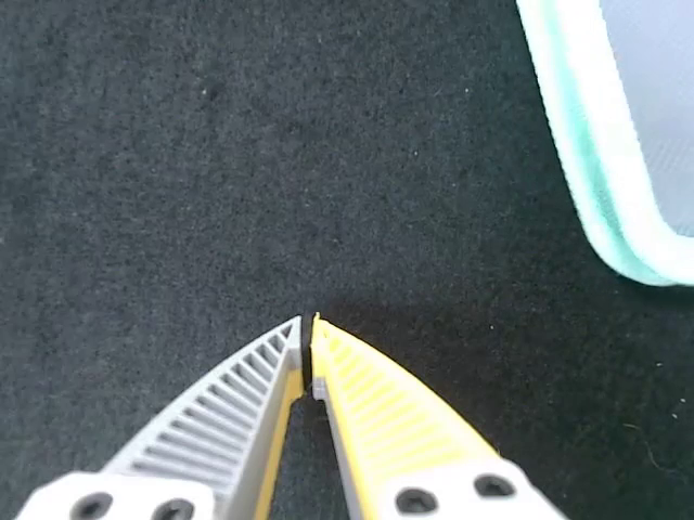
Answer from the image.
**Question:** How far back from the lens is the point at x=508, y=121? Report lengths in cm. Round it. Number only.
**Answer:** 17

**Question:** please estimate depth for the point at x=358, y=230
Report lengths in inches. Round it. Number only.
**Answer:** 6

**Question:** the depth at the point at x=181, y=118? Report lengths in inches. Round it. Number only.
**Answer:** 7

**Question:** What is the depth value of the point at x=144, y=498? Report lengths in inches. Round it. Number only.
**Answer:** 3

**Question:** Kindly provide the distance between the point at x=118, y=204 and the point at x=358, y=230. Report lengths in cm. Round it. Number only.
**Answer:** 8

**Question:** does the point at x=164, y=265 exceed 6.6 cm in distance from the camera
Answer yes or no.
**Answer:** Yes.

